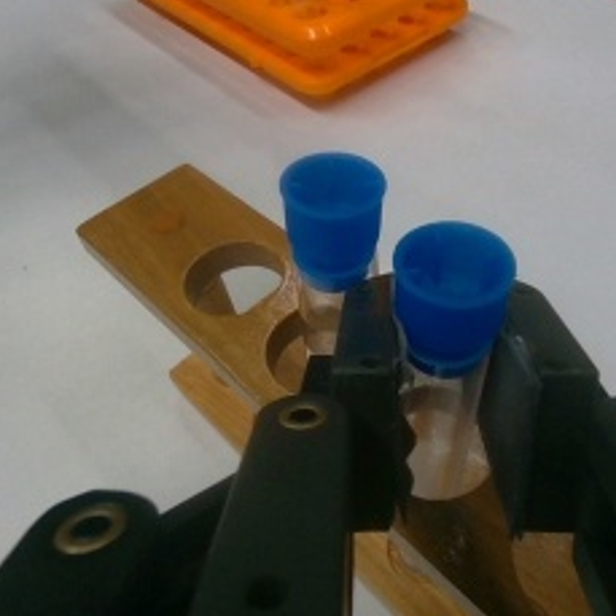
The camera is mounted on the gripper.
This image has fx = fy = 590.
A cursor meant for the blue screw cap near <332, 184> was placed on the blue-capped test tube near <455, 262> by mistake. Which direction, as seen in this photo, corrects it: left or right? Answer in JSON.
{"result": "left"}
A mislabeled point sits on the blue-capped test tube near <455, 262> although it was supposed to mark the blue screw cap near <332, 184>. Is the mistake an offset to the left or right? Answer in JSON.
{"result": "right"}
